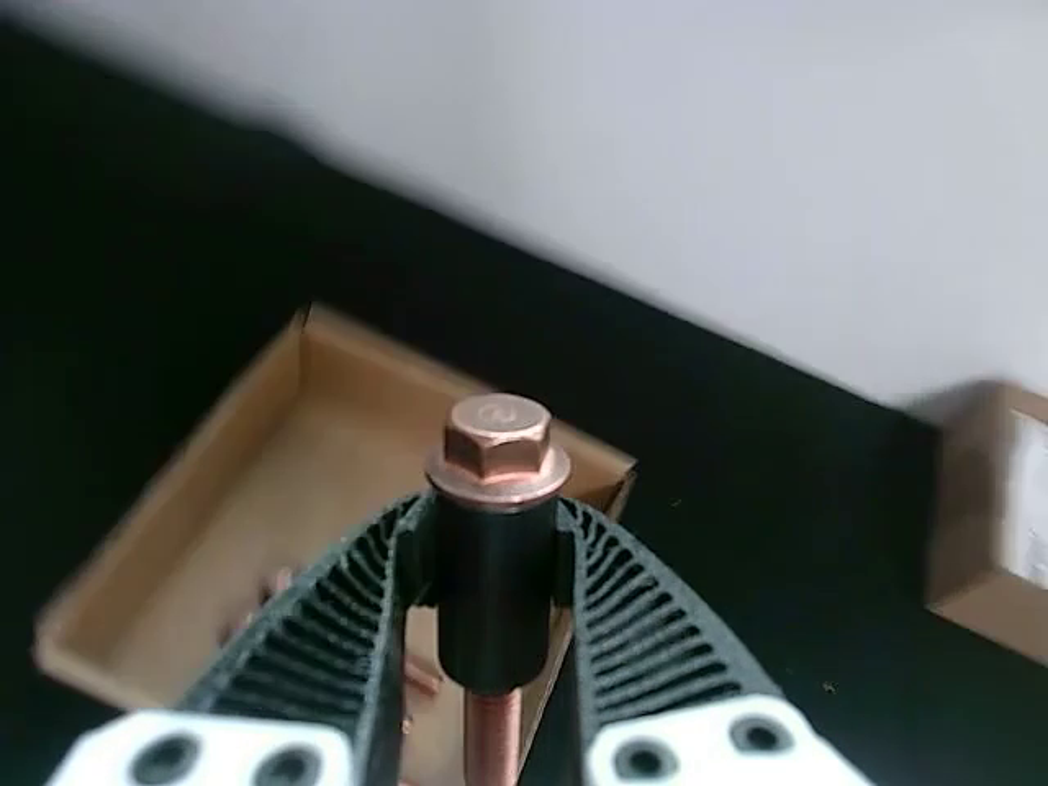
Of the box at (988, 555) and the copper hex-head bolt at (496, 462), the one sitting further away is the box.
From the image, the width of the copper hex-head bolt at (496, 462) is estimated at 2.1 cm.
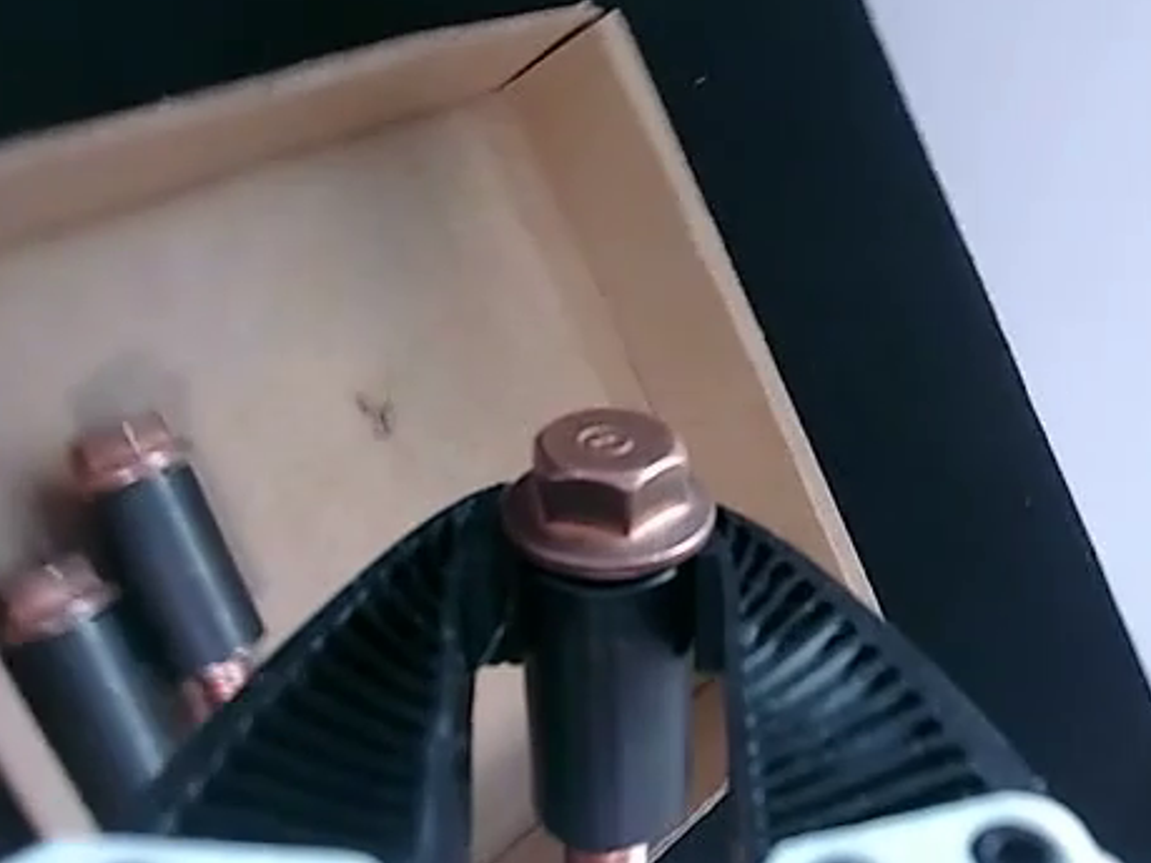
Of the copper bolt at (610, 508) and the cardboard box at (450, 227), the one sitting further away is the cardboard box.
From the image, the width of the copper bolt at (610, 508) is estimated at 2.1 cm.
